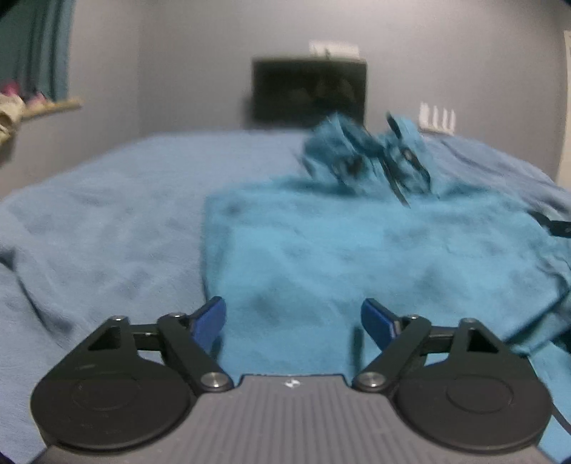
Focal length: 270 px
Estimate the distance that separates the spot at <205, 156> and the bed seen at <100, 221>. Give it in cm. Best guess: 36.9 cm.
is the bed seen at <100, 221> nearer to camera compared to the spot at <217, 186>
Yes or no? yes
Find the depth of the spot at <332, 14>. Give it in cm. Roughly 144.0 cm.
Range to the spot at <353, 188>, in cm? Close to 40.3 cm.
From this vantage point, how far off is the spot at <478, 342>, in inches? The camera is 3.0 in from the spot at <478, 342>.
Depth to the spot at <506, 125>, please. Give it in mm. Its depth is about 1485 mm.
